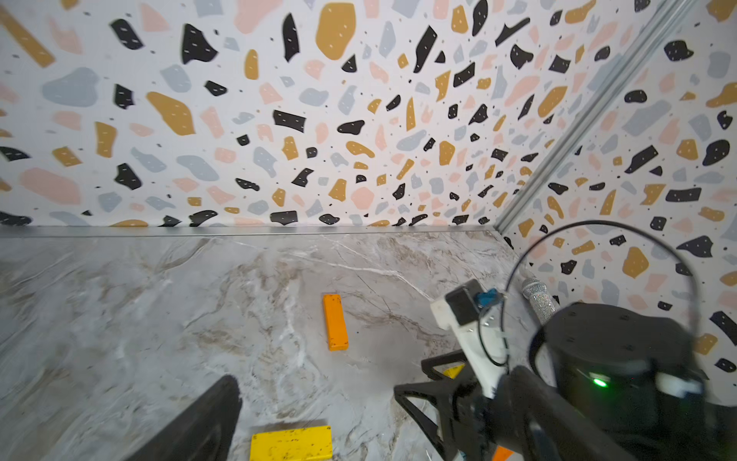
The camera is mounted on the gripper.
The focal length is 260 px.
[request] which of pixel (376,241) and pixel (311,30) does the camera see from farther away
[reply] Pixel (376,241).
[request] Can you tell how far pixel (239,263) is from the camera? No need to be exact. Say it as you would aloud.
[reply] Forty-four centimetres.
[request] Say the depth of pixel (487,158). No need to be exact. Say it as you would aloud.
[reply] Sixty-two centimetres.
[request] the camera and pixel (421,35) less than 29 centimetres apart? True or false?
[reply] False.
[request] How far is pixel (421,35) to pixel (487,158)? No need to be exact. Say it as you would aloud.
[reply] Thirty-three centimetres.
[request] What's farther from the viewpoint: pixel (479,337) or pixel (157,287)?
[reply] Pixel (157,287).
[request] Please estimate how far pixel (157,287) lies from pixel (311,30). No need to be exact. Say it as you would aloud.
[reply] Forty centimetres.
